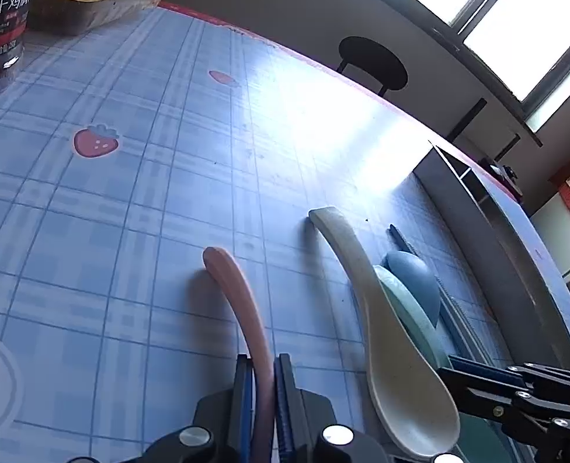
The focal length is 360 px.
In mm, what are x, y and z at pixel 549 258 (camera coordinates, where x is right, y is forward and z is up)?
(564, 612, -36)

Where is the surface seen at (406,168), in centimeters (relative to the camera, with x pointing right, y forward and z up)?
(13.4, 38.0, 7.2)

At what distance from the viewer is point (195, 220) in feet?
0.540

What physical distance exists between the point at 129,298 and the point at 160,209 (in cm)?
5.0

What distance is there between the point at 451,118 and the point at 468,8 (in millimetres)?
529

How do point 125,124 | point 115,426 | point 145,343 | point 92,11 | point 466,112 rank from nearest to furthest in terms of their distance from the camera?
1. point 115,426
2. point 145,343
3. point 125,124
4. point 92,11
5. point 466,112

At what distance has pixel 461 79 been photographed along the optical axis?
1.298 meters

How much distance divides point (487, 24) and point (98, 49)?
165.8 cm

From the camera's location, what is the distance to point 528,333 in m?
0.240

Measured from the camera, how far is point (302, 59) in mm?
482

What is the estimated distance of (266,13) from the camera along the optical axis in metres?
1.034

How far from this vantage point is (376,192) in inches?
11.41

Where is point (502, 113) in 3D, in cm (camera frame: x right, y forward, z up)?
(103.3, 142.5, 59.2)

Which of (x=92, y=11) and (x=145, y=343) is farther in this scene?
(x=92, y=11)

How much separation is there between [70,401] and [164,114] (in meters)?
0.179

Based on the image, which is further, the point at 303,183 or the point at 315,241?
the point at 303,183

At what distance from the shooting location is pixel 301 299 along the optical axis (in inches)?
6.55

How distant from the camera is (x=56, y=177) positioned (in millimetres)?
138

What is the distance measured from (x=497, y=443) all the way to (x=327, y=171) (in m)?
0.214

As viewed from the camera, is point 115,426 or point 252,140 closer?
point 115,426

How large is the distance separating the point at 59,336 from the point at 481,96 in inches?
67.40

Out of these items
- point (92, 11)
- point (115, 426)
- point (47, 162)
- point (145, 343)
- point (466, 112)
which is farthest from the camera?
point (466, 112)

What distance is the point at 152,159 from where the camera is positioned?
0.178m
